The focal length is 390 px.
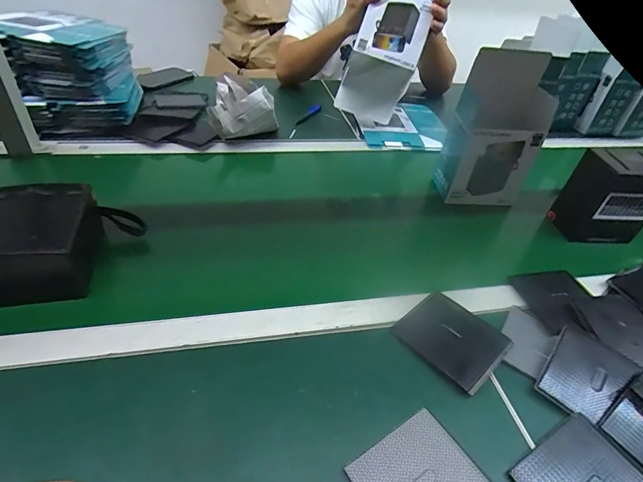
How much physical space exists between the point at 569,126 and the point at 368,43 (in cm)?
58.8

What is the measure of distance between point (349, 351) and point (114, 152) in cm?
56.4

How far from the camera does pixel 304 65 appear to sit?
1018mm

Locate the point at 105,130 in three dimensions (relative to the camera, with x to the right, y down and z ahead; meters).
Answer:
(-0.412, -0.211, 0.742)

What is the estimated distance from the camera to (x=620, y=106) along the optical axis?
0.951 metres

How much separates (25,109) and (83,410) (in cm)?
55.2

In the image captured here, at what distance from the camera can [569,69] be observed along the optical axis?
901 millimetres

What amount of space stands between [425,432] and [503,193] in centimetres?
47.8

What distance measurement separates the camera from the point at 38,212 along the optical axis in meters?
0.477

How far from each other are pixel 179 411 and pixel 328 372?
15.6 cm

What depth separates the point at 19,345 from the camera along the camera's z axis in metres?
0.410

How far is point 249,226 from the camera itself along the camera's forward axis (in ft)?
2.071

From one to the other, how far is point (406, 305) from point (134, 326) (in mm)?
330

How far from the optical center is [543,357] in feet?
1.506

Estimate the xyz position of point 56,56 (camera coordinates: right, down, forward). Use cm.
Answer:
(-42.7, -29.7, 62.8)

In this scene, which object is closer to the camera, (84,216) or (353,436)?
(353,436)

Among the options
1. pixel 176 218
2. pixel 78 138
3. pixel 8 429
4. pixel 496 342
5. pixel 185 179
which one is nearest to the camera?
pixel 8 429

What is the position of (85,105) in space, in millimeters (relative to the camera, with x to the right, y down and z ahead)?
(-428, -246, 706)

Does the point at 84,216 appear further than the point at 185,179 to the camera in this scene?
No

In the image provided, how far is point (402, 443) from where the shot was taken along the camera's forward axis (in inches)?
15.01

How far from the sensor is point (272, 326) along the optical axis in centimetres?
46.6

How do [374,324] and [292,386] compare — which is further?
[374,324]

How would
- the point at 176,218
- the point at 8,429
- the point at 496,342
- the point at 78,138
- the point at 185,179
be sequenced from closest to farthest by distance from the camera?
the point at 8,429
the point at 496,342
the point at 176,218
the point at 78,138
the point at 185,179
